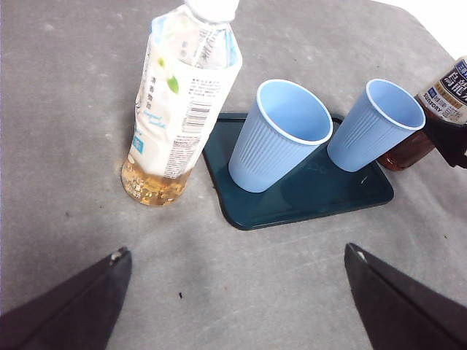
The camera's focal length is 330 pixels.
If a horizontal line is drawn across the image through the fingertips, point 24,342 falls below it.
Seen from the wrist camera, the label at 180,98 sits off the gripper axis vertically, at 4.2 cm up.
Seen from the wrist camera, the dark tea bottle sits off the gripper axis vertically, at 1.4 cm up.
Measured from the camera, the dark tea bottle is 41.0 cm away.
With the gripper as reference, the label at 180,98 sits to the left.
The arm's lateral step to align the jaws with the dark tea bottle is 25.0 cm to the right.
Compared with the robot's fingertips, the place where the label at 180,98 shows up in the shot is higher.
